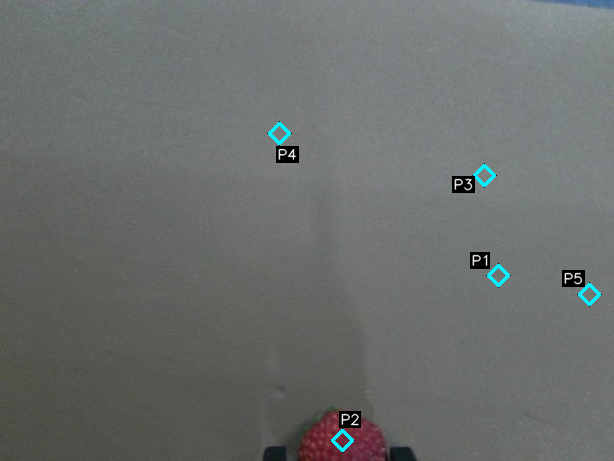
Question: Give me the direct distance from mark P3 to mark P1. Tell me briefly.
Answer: Somewhere around 3.7 cm.

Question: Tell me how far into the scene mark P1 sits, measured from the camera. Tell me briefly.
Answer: Approximately 16.6 cm.

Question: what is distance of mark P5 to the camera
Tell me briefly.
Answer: The depth is 16.5 cm.

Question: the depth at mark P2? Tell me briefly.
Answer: 15.5 cm from the camera.

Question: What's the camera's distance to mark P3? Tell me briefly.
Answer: About 16.6 cm from the camera.

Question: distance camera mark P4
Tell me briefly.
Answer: Roughly 16.8 cm from the viewpoint.

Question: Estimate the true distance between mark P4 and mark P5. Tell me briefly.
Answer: Just about 13.0 cm.

